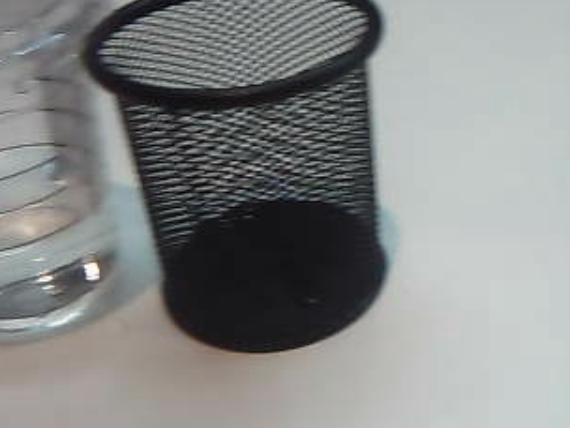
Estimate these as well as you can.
depth from camera for the point at (107, 284)
Use centimetres.
Answer: Approximately 32.2 centimeters.
Compute the depth of the point at (77, 413) in camera coordinates. Use centimetres.
Answer: I'd estimate 28.0 centimeters.
The point at (454, 209) or the point at (278, 338): which one is farther away from the camera?
Answer: The point at (454, 209) is the more distant one.
What distance separates the point at (164, 314) from the camera in centimetres?
Answer: 31.4 centimeters, roughly.
